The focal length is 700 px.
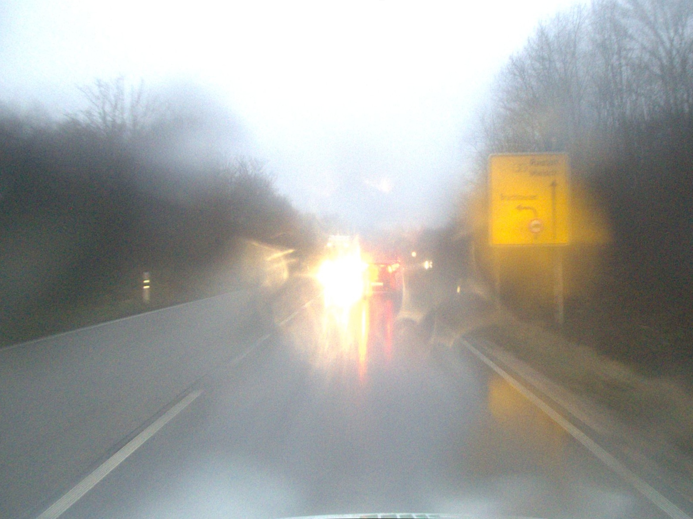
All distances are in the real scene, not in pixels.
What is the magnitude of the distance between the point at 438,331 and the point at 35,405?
13.8 metres

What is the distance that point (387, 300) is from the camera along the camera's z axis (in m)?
29.1

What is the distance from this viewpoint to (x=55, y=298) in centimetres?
2030

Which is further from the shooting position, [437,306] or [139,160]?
[139,160]

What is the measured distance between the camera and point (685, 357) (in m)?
15.5

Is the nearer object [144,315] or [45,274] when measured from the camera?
[144,315]

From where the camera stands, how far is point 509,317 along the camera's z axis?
19494mm

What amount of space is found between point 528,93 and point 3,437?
54.1 feet

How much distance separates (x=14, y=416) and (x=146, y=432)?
1.49 meters

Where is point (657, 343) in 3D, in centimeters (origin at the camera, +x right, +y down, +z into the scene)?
(714, 184, 1575)

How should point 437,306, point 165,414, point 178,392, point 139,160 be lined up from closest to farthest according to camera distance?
1. point 165,414
2. point 178,392
3. point 437,306
4. point 139,160

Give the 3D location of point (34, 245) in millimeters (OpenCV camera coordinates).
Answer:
(-10119, -439, 23192)

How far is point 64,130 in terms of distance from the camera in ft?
99.8

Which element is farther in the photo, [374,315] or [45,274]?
[374,315]

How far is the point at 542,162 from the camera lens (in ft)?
63.7

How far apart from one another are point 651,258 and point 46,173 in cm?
1965

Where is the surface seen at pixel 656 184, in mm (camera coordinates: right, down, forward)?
(7310, -1697, 16140)

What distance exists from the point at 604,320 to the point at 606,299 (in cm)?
113

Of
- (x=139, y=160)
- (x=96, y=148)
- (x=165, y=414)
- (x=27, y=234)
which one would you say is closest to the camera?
(x=165, y=414)

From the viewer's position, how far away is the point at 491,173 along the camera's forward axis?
19.6 m

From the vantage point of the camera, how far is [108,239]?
101ft

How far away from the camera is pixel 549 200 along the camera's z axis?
19422mm

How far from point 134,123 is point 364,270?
1550 centimetres
